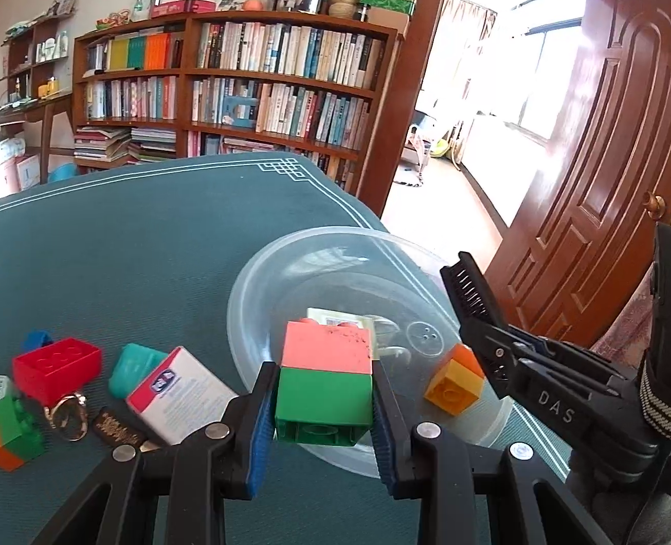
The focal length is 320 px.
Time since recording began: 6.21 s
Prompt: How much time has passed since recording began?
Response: 6.21 s

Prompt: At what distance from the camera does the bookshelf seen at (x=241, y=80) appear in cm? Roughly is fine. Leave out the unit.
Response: 107

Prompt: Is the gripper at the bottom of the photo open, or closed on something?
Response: Closed on a toy brick

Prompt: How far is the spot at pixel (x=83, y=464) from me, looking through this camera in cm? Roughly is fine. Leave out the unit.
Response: 12

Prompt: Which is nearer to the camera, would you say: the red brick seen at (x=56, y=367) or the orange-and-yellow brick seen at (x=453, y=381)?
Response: red brick

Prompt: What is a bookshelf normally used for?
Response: Storing books

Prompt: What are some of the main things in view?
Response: Toy bricks, plastic bowl, small box, books, shelves, door

